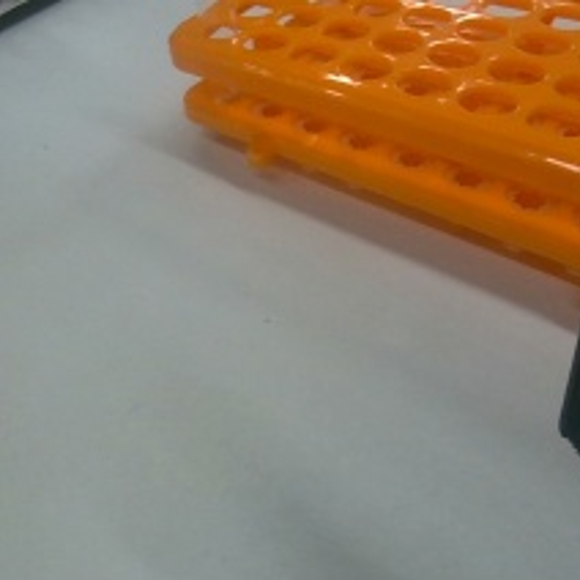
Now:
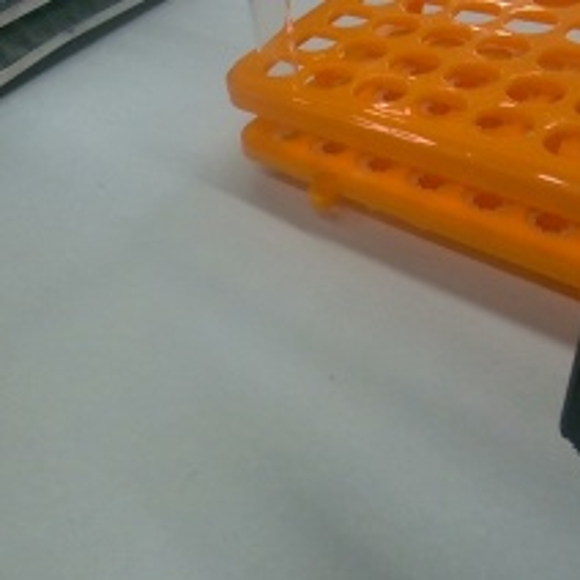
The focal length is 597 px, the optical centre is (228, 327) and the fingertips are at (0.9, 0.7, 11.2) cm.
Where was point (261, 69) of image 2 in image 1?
[203, 33]
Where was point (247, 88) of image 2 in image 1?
[193, 52]
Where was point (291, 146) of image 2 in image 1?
[232, 108]
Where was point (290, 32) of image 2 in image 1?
[230, 2]
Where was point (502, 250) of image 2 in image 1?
[433, 206]
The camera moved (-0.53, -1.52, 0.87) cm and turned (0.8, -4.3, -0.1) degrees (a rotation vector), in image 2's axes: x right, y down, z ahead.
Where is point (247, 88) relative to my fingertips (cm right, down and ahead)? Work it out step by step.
Match in image 1: (193, 52)
Lens distortion: small, but there's too little parallax to triangulate reliably
Depth: about 23.1 cm
Right of the camera = (x - centre x) * depth / focal length = (247 - 228) * 23.1 / 597 = 0.7 cm
Down from the camera = (y - centre y) * depth / focal length = (88 - 327) * 23.1 / 597 = -9.2 cm
Offset = (right, down, depth) - fingertips = (0.7, -9.2, 23.1) - (0.9, 0.7, 11.2) = (-0.2, -9.9, 11.9) cm
Would the fingertips close on that exact spot? no
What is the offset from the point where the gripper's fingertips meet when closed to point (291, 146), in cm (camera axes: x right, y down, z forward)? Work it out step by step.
Match in image 1: (232, 108)
Lens distortion: small
Corrected for the turn = (232, 108) rotated by (-0.8, 4.3, 0.1) degrees = (277, 117)
Shift in y = 117 - 146 = -29 px
Pixels from centre = 117 - 327 = -210 px
Depth = (focal length * move down - pixels from centre * move ahead) / shift = (597 * (-1.52) - (-210) * 0.87) / (-29) = (-907.44 - (-182.7)) / (-29) = -724.74 / (-29) = 25.0 cm
Right of the camera = (x - centre x) * depth / focal length = (291 - 228) * 25.0 / 597 = 2.6 cm
Down from the camera = (y - centre y) * depth / focal length = (146 - 327) * 25.0 / 597 = -7.6 cm
Offset = (right, down, depth) - fingertips = (2.6, -7.6, 25.0) - (0.9, 0.7, 11.2) = (1.7, -8.3, 13.8) cm
Would the fingertips close on that exact spot? no
